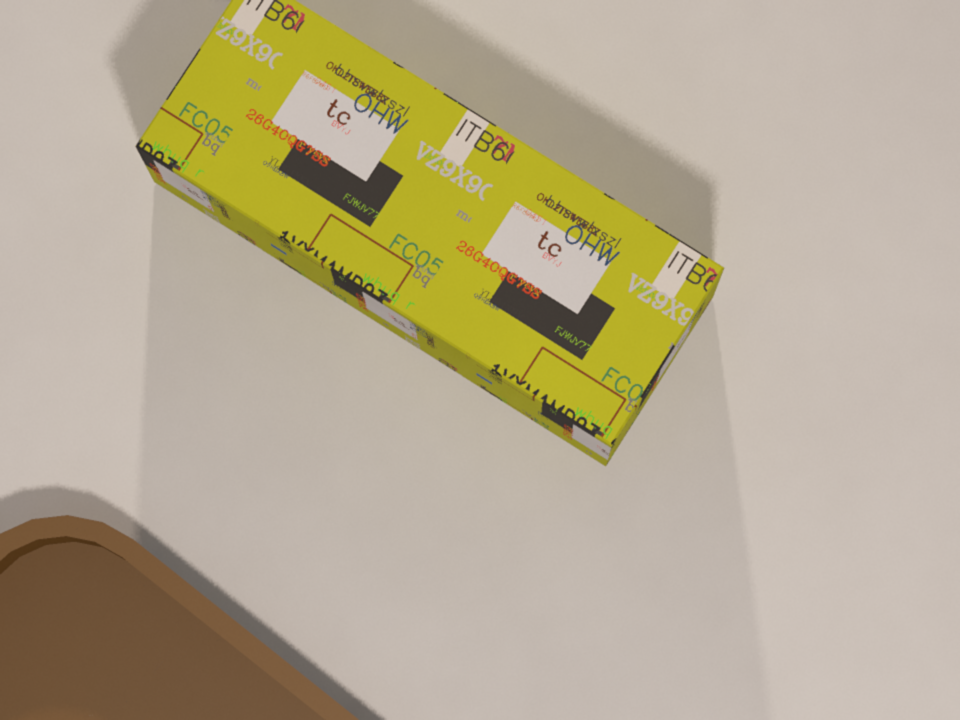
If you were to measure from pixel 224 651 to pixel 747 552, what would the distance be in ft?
0.632

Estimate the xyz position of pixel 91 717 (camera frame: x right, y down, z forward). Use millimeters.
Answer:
(-140, 129, 1299)

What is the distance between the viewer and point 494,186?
125.5cm

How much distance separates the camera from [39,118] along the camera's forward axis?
1.331 metres

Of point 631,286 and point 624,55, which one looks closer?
point 631,286

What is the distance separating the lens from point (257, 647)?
1.277 meters

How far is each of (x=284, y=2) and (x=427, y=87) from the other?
5.9 centimetres

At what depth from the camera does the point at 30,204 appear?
1327 millimetres

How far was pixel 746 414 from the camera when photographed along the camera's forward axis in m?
1.315

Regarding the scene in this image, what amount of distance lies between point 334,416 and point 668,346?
139 mm

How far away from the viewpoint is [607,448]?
1.257m

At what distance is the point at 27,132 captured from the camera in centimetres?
133.1

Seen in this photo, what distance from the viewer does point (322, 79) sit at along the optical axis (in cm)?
126.0

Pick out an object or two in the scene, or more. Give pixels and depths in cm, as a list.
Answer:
- box (429,220): 125.4 cm

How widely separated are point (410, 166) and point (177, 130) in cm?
8.2

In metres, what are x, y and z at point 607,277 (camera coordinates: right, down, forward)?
(0.044, -0.029, 1.250)

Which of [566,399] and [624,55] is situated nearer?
[566,399]
